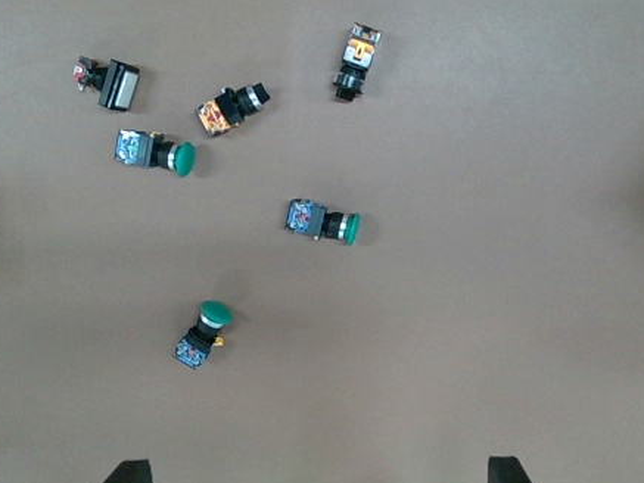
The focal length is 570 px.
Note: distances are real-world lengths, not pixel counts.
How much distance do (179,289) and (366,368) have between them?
24.4cm

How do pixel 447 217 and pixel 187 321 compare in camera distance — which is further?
pixel 187 321

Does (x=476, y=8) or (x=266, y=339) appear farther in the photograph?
(x=266, y=339)

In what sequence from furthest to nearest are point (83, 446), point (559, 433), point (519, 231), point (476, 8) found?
1. point (83, 446)
2. point (559, 433)
3. point (519, 231)
4. point (476, 8)

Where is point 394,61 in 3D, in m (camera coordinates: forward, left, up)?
(0.620, -0.079, 0.195)

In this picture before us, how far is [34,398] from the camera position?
73.3 cm

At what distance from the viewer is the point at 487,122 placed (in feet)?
2.05

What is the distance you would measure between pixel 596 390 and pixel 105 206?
62.7 centimetres

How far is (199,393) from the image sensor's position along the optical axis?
2.342ft

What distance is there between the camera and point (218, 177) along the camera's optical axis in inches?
25.99

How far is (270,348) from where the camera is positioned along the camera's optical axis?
2.280 ft

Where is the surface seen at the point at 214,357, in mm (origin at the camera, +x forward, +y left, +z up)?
(703, 131, -142)

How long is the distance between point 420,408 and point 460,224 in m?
0.23

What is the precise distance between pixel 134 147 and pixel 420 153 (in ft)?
1.03

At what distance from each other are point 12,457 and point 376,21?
0.70 meters

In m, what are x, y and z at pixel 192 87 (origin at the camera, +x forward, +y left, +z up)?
(0.643, 0.142, 0.169)

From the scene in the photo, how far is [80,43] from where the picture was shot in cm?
64.5

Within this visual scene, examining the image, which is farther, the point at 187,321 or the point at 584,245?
the point at 187,321

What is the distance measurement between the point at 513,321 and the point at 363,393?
20.3cm

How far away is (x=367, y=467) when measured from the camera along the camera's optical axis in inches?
28.13

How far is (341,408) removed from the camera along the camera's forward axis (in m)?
0.70

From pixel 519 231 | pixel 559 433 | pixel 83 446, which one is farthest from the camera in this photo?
pixel 83 446

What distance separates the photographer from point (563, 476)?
695mm
